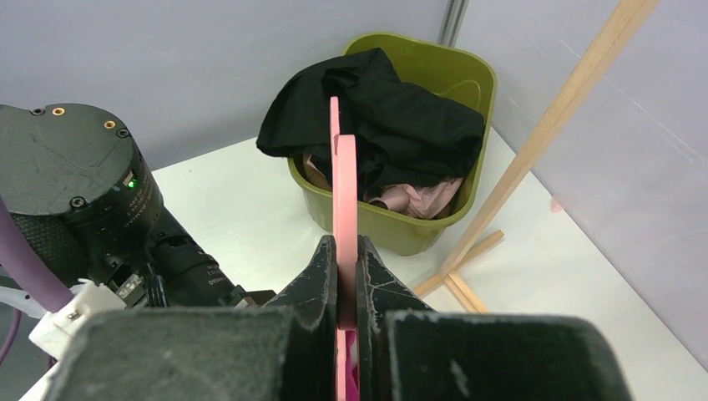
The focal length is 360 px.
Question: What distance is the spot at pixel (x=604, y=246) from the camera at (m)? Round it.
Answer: 0.64 meters

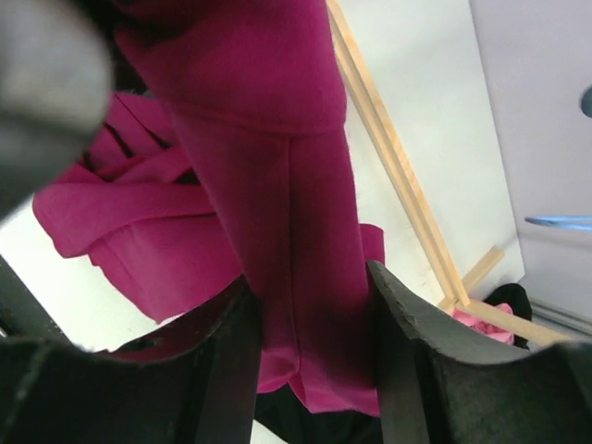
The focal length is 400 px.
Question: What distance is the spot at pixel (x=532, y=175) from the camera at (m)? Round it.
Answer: 0.67 meters

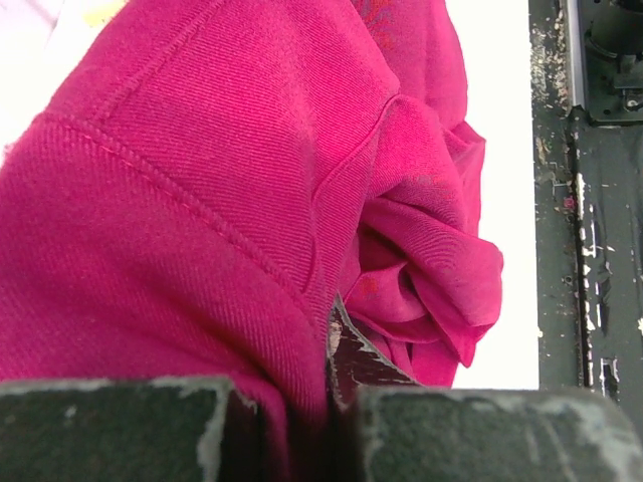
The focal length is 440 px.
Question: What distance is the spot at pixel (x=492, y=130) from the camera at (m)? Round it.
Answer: 0.45 meters

